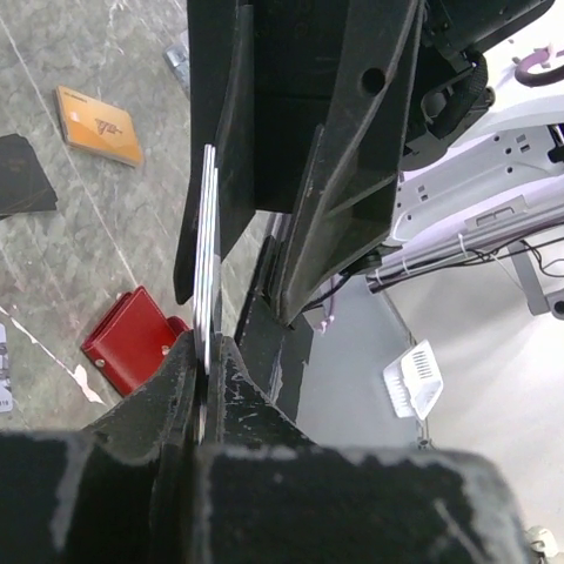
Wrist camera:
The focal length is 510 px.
1. What side-to-side motion aligns the claw with the red card holder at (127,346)? Use cm.
7.3cm left
2. Quick check: fingertips to the red card holder, along the approach axis, how far? Use cm.
Around 12.3cm
